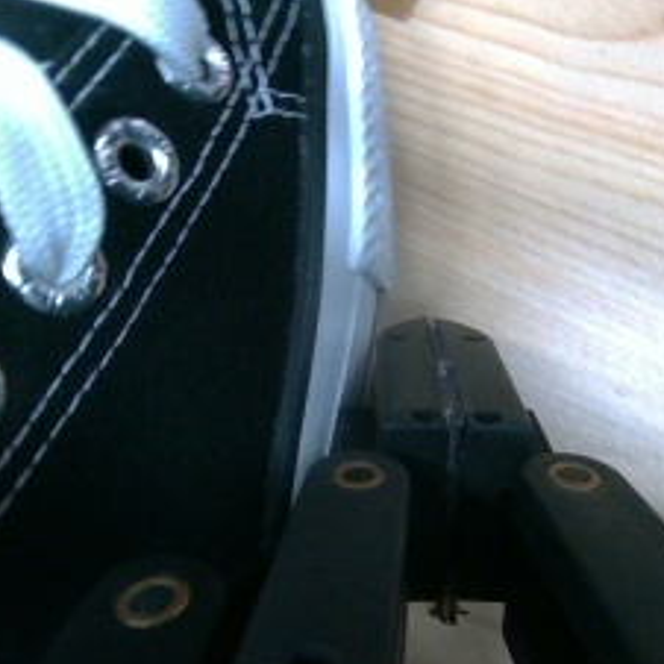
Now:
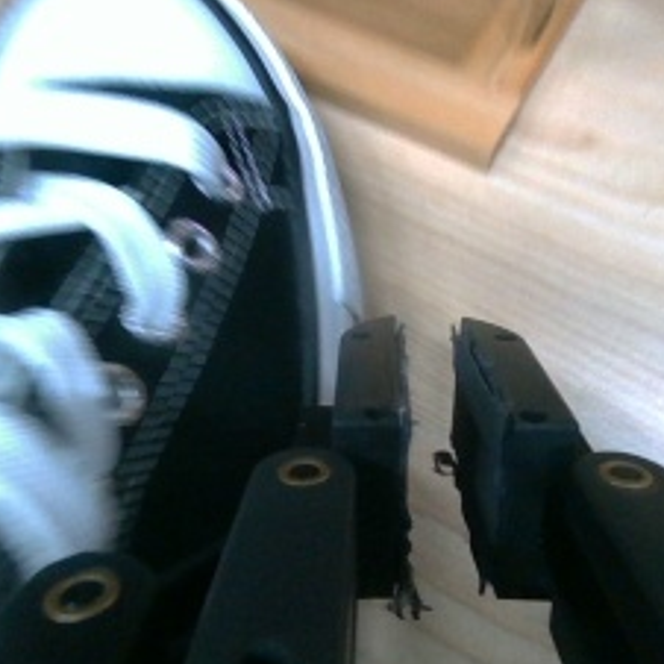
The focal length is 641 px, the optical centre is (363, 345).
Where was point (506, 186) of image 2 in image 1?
[432, 32]
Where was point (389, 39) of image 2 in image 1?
out of view
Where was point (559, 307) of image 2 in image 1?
[507, 171]
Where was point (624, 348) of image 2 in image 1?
[588, 212]
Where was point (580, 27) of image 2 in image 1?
out of view
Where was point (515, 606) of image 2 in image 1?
hidden
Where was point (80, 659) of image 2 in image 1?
on the gripper
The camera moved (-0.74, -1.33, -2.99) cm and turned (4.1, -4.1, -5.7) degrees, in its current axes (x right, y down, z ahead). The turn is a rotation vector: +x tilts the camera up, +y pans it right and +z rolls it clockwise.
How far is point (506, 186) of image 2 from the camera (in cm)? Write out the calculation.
Same point in image 1: (432, 32)
Lens distortion: small
Without the rotation = (432, 32) rotated by (-4.1, 4.1, 5.7) degrees = (504, 94)
Shift in y = 94 − 186 = -92 px
Pixels from centre = 94 − 345 = -251 px
Depth = (focal length × move down − pixels from centre × move ahead) / shift = (641 × (-1.33) − (-251) × (-2.99)) / (-92) = (-852.53 − 750.49) / (-92) = -1603.02 / (-92) = 17.4 cm
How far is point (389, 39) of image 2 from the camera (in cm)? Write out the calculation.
Same point in image 1: out of view, so can't triangulate
Depth by eye ≈ 18.4 cm
